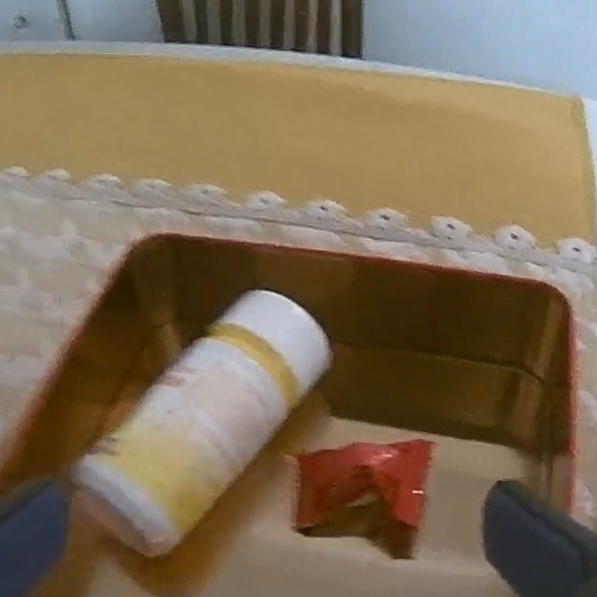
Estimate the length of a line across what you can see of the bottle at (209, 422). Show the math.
Actual size ≈ 4.4 cm
Edges: (162, 377), (250, 462)
Apparent size = sqrt((250 - 162)^2 + (462 - 377)^2) = 122 px
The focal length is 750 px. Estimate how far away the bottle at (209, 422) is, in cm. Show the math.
Distance from the camera = focal length * actual size / apparent size = 750 * 4.4 / 122 = 27.0 cm
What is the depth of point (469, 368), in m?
0.309
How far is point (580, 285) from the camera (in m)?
0.355
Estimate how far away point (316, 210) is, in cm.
40.8
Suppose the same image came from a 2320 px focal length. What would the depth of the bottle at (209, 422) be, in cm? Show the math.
Distance from the camera = focal length * actual size / apparent size = 2320 * 4.4 / 122 = 83.7 cm
